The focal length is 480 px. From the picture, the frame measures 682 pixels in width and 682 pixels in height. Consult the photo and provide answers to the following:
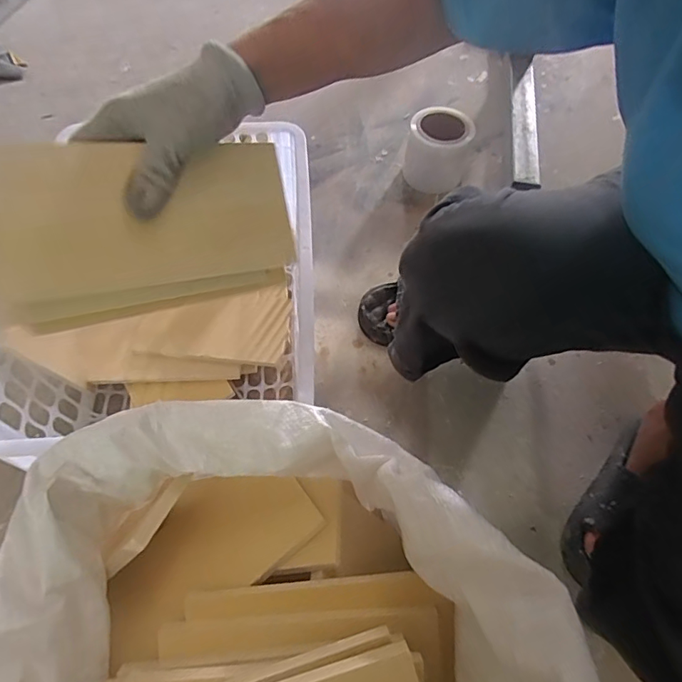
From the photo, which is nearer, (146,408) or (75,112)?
(146,408)

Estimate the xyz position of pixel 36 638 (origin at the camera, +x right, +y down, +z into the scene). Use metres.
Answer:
(-0.179, 0.175, 0.281)

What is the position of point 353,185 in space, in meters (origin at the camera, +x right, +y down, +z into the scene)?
(0.023, -0.282, 0.866)

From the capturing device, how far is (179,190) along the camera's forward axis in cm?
34.1

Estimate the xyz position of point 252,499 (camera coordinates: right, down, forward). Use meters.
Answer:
(-0.076, 0.135, 0.410)

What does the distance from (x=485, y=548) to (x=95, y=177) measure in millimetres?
332

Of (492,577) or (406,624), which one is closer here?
(492,577)

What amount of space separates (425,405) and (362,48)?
43.3 centimetres

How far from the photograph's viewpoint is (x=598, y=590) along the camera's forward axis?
1.405ft

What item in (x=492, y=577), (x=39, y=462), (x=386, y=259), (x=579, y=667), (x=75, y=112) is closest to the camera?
(x=579, y=667)

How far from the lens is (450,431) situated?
63.2cm

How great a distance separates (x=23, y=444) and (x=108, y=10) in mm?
1094

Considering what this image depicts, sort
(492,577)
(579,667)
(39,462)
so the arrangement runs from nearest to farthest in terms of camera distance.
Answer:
1. (579,667)
2. (492,577)
3. (39,462)

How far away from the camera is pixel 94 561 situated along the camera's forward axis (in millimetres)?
331

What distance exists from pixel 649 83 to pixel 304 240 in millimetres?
353

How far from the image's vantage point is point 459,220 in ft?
1.164

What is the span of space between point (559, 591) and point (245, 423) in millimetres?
217

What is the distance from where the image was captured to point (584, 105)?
3.137ft

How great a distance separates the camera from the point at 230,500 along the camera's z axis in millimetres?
413

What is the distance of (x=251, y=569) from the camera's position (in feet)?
1.221

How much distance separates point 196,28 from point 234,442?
3.847ft

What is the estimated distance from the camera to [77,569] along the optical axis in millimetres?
307

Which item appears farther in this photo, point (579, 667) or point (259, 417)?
point (259, 417)
